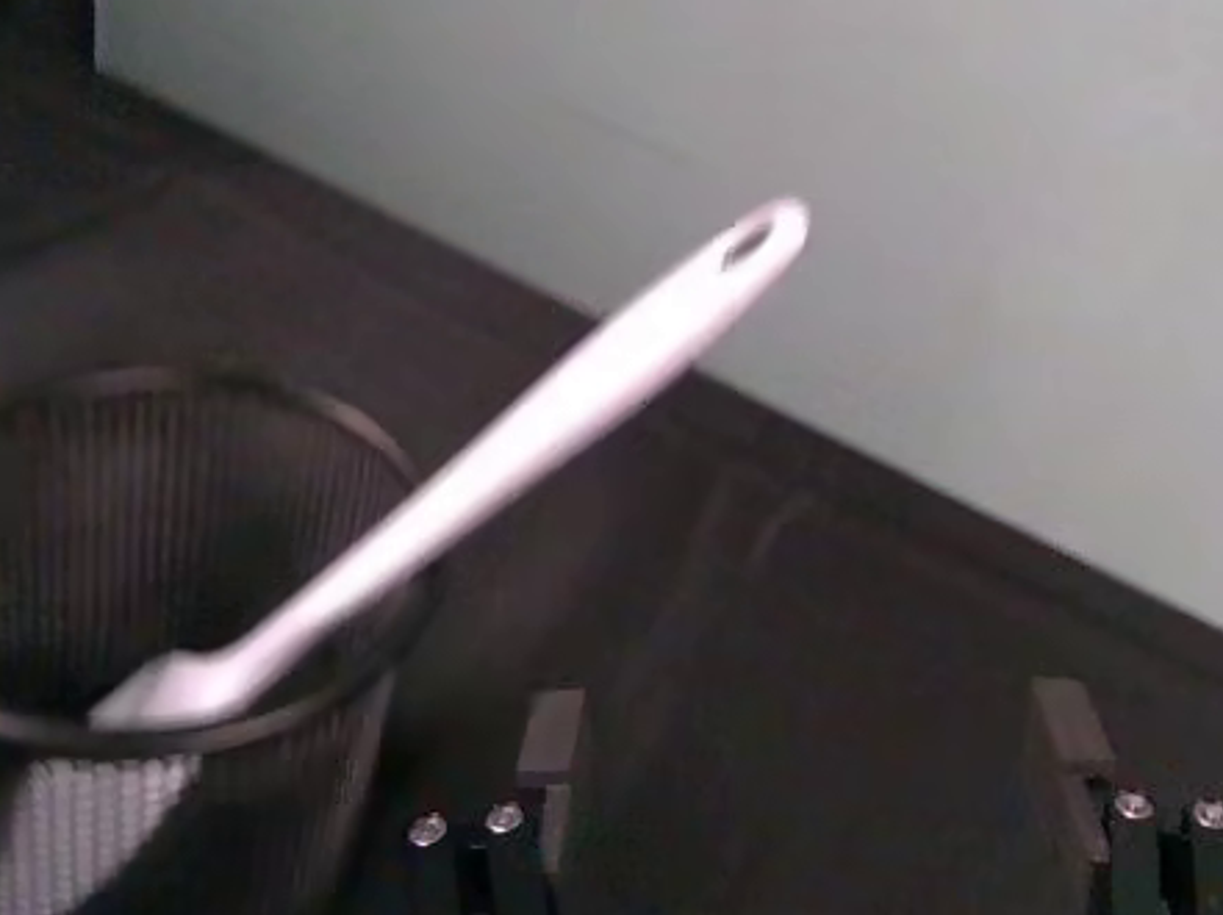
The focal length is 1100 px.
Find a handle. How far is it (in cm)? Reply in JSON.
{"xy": [683, 314], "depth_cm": 17.7}
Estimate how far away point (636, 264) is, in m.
0.808
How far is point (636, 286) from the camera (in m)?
0.815
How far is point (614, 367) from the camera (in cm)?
17.7
